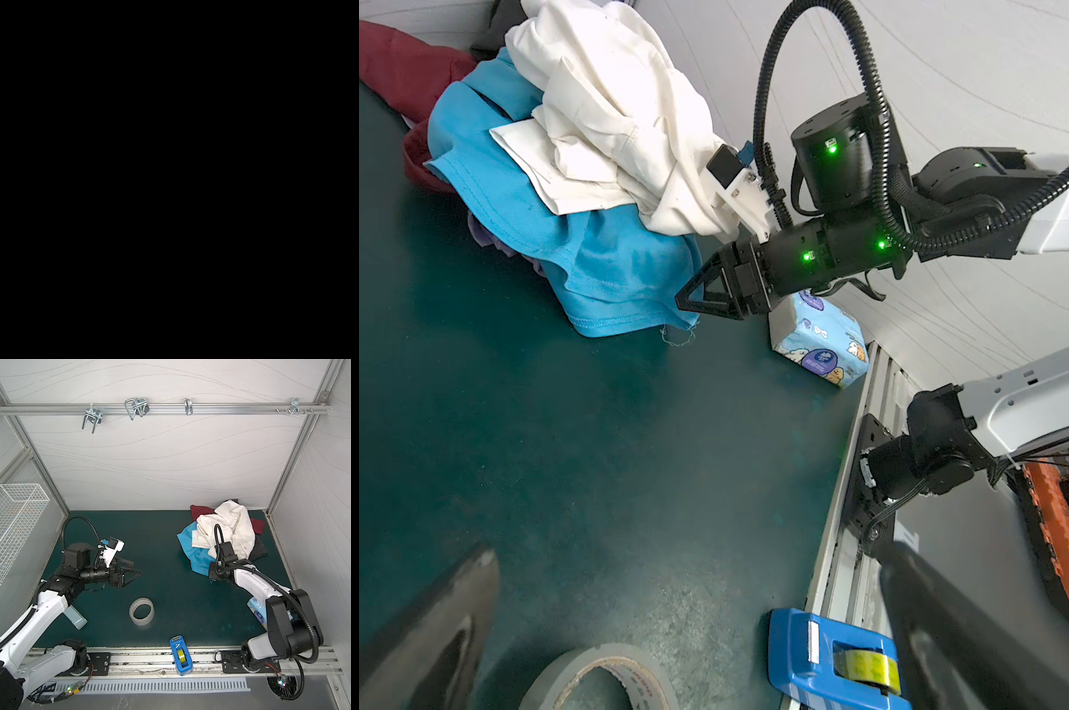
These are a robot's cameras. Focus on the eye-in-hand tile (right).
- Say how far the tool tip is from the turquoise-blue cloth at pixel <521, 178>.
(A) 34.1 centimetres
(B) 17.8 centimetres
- A
